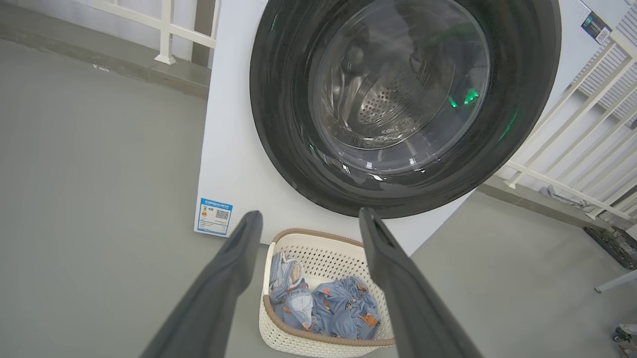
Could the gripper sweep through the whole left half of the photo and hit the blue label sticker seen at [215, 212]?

yes

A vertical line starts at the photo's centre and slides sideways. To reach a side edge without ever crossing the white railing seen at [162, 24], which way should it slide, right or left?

right

